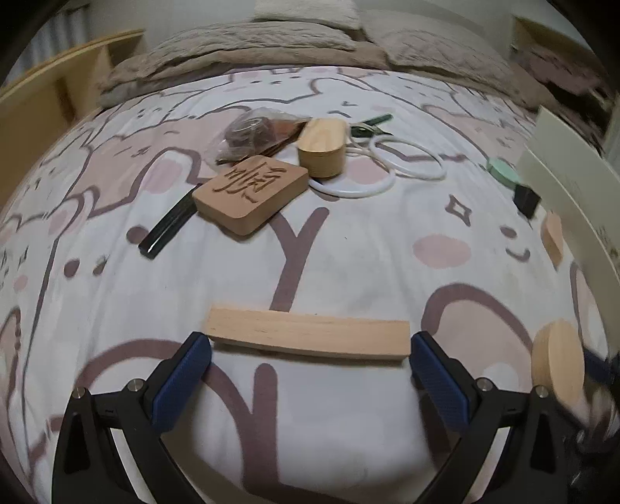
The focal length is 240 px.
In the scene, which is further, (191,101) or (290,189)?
(191,101)

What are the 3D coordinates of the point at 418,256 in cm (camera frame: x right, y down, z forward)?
(6.9, -0.6, 13.9)

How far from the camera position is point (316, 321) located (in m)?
0.106

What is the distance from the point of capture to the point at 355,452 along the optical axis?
0.260 ft

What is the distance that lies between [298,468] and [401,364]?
0.069m

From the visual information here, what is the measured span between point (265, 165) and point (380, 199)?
0.317ft

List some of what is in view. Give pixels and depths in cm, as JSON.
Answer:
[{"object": "oval wooden block", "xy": [322, 145], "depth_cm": 17.3}, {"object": "long wooden bar", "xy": [308, 333], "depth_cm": 10.3}, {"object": "carved wooden tile", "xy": [251, 193], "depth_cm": 15.5}, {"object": "black stick", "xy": [167, 227], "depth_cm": 15.5}, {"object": "plastic bag", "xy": [258, 132], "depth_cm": 18.5}]

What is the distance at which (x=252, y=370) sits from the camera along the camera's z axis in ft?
0.339

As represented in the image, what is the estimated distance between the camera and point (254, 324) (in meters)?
0.107

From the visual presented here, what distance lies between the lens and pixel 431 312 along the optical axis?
0.385ft

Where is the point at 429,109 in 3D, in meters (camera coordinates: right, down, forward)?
(0.210, -0.268, 0.305)

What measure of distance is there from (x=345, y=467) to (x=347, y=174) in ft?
0.661

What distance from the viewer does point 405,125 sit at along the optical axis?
0.252 m

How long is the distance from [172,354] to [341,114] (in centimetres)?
31.5

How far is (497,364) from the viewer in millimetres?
95

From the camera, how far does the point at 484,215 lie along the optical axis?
16.1cm

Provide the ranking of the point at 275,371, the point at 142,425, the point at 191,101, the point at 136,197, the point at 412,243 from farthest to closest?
the point at 191,101
the point at 136,197
the point at 412,243
the point at 275,371
the point at 142,425

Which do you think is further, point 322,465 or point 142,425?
point 322,465
